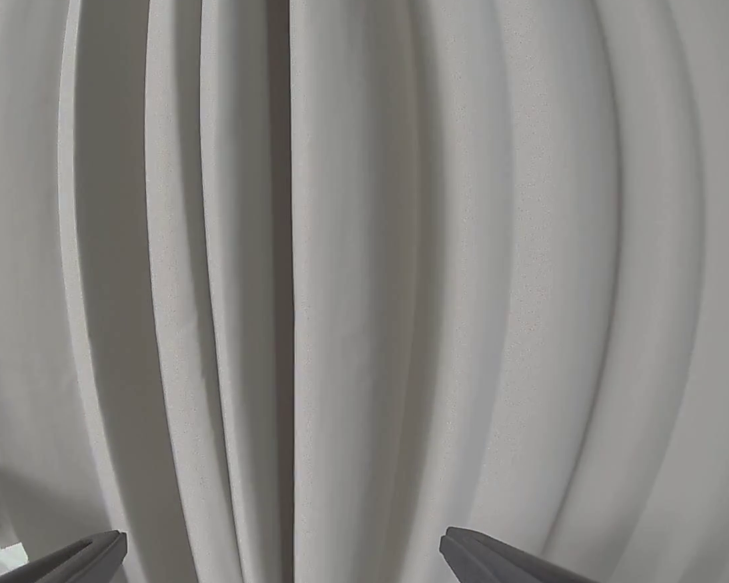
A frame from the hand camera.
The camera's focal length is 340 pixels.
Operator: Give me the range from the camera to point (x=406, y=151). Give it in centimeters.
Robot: 26.6 centimeters.
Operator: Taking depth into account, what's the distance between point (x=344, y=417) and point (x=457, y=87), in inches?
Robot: 11.1 inches.
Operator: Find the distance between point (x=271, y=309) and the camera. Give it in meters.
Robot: 0.232 meters.
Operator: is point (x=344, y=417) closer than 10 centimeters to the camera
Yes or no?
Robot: No.
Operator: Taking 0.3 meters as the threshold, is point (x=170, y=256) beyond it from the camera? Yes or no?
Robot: No.
